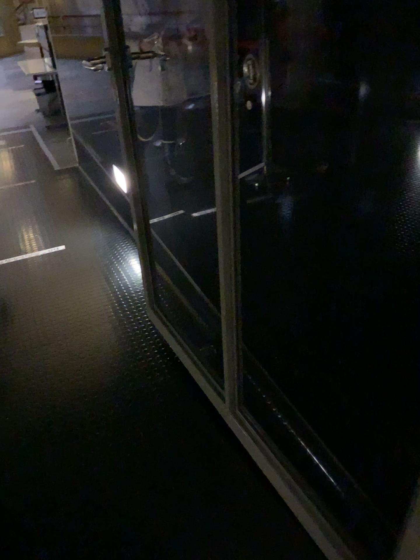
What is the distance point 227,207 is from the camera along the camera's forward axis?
1.09m

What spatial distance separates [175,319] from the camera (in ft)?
6.07

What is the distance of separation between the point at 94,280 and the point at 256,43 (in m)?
1.87

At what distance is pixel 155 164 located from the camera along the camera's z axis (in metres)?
1.46

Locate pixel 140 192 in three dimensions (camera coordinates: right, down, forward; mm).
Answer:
(-243, -286, 1634)

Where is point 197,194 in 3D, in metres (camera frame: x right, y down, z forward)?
(-0.03, -0.21, 1.26)

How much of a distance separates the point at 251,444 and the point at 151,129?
100cm

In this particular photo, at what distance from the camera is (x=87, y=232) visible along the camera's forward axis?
315cm

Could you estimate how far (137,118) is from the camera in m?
1.41

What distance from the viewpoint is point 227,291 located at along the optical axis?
124cm

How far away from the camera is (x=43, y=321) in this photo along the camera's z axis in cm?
223

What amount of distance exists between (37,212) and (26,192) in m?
0.52

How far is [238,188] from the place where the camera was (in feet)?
3.44

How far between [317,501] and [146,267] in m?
1.10

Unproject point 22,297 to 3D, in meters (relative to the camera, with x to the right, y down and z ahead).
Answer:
(-0.99, 0.12, 2.45)

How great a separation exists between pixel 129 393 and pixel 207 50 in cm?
125

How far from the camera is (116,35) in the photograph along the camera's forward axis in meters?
1.44
